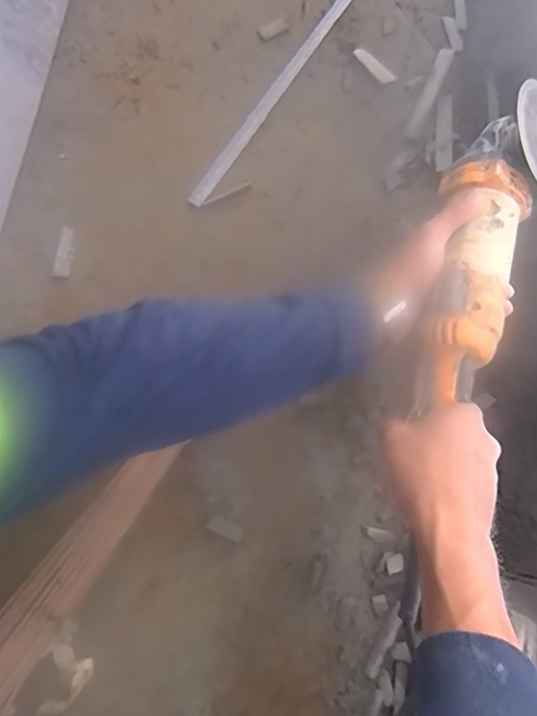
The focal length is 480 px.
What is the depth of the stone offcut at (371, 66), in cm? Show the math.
Endpoints: (354, 49), (392, 83)
Real size ≈ 7.8 cm
Size in the image = sqrt((392 - 354)^2 + (83 - 49)^2) = 51 px
Distance = focal length * real size / size in the image = 480 * 7.8 / 51 = 73.4 cm
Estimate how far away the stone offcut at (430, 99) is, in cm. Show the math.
Endpoints: (449, 48), (409, 140)
Real size ≈ 14.9 cm
Size in the image = sqrt((449 - 409)^2 + (140 - 48)^2) = 100 px
Distance = focal length * real size / size in the image = 480 * 14.9 / 100 = 71.5 cm
